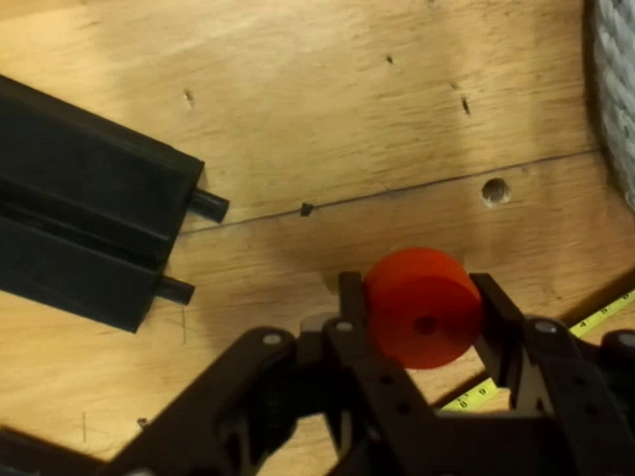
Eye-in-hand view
Q: In three-dimensional space, how far apart are the orange-red disc at pixel (424, 324) and the surface at (82, 400) (cm)? Digits only.
A: 14
Q: In three-dimensional space, how far apart are the surface at (101, 330) and the surface at (405, 352) (cm)? Digits only.
A: 11
Q: In three-dimensional space, how far apart are the surface at (98, 366) and the surface at (313, 39) (cm)? Digits only.
A: 14
Q: In three-dimensional space, how far apart are the surface at (80, 54) and the surface at (511, 137) (cm)? Digits only.
A: 14
Q: Give me the range from the camera to the surface at (82, 400). (in cm) Digits only.
A: 20
Q: the depth at the surface at (98, 366) (cm)? Digits only.
A: 19
Q: Which sits further from the lens, the orange-red disc at pixel (424, 324) or the surface at (101, 330)?
A: surface at (101, 330)
